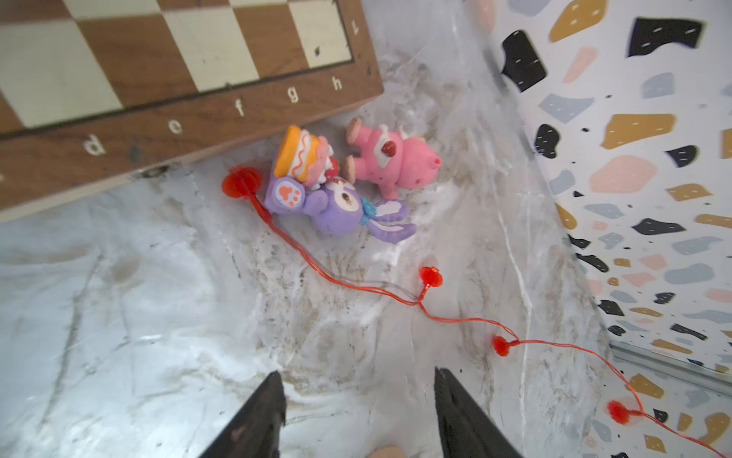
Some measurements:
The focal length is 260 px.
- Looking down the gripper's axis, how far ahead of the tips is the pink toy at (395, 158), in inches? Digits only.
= 4.0
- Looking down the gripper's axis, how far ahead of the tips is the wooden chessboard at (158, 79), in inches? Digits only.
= 1.9
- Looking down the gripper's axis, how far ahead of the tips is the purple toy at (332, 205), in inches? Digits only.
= 2.6
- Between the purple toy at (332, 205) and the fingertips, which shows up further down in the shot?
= the fingertips
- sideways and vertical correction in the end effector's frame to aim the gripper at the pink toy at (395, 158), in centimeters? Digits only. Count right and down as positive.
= (+2.1, -5.7)
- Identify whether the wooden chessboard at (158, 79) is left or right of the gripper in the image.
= left
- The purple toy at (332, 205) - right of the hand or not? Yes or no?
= no
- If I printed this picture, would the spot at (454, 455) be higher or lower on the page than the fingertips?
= lower
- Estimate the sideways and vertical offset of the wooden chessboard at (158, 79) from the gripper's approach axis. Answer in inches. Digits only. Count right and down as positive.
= (-3.0, -3.7)
